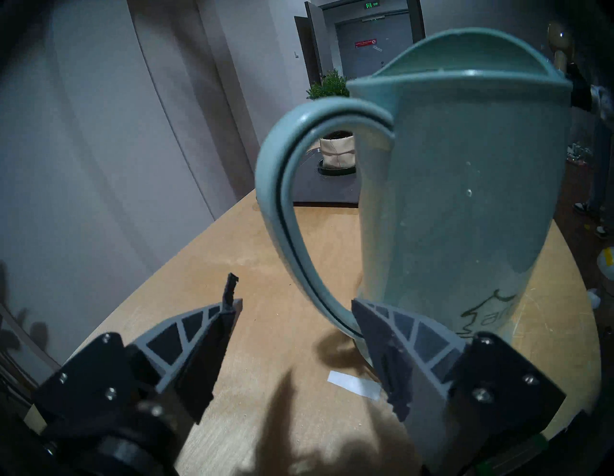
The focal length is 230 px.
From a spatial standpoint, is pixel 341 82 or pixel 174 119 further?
pixel 174 119

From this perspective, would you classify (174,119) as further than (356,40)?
No

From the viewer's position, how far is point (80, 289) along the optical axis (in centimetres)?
106.1

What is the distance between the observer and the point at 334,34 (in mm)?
4697

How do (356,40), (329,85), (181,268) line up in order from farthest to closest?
1. (356,40)
2. (329,85)
3. (181,268)

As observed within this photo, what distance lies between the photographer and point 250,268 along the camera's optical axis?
12.94 inches

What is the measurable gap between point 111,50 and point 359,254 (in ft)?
5.107

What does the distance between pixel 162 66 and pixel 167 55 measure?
4.27 inches

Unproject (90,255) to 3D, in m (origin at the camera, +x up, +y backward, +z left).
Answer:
(-0.106, -1.109, 1.154)

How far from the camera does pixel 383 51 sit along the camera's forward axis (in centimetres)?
451.4

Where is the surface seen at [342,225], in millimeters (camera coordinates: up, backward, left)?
(18, -373, -66)

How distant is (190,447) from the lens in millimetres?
157

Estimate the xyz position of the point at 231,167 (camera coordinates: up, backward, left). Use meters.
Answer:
(0.604, -2.021, 0.618)

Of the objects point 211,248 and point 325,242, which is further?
point 211,248

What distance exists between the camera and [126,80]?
1.016m

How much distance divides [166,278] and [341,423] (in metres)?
0.319

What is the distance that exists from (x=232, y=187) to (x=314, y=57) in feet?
8.573

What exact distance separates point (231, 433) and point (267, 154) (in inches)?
8.31

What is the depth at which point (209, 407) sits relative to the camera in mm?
186

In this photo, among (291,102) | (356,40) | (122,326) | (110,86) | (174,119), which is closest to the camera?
(122,326)

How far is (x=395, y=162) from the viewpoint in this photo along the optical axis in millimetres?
98

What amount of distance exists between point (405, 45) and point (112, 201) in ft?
19.321

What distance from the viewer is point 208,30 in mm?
1569
